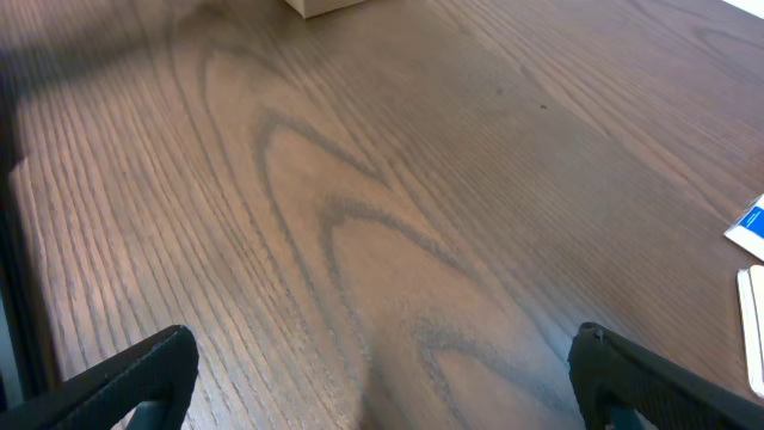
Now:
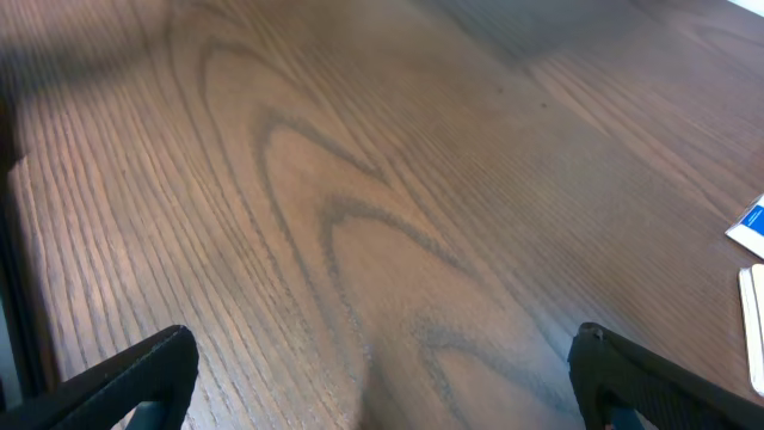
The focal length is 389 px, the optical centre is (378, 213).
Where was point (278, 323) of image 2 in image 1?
[278, 323]
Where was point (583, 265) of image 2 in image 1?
[582, 266]
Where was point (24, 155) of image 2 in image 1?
[25, 157]
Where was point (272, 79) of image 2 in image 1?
[272, 80]
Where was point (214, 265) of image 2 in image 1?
[214, 266]
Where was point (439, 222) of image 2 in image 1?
[439, 223]
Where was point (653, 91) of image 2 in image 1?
[652, 92]
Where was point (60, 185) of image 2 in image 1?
[60, 186]
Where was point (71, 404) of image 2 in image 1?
on the gripper
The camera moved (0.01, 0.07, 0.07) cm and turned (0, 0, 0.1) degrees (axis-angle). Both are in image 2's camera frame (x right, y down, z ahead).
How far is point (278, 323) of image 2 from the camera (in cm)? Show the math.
Match in image 1: (278, 323)
Lens distortion: small
With the camera's turn undone = (278, 323) rotated by (0, 0, -0.1) degrees = (278, 323)
Disparity in x = 278 − 278 = 0 px, too small to triangulate
Depth by eye ≈ 20.3 cm
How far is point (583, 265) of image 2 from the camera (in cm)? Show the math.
Match in image 1: (582, 266)
Lens distortion: small
With the camera's turn undone = (582, 266) rotated by (0, 0, -0.1) degrees = (582, 266)
Disparity in x = 582 − 583 = -1 px, too small to triangulate
Depth by eye ≈ 23.7 cm
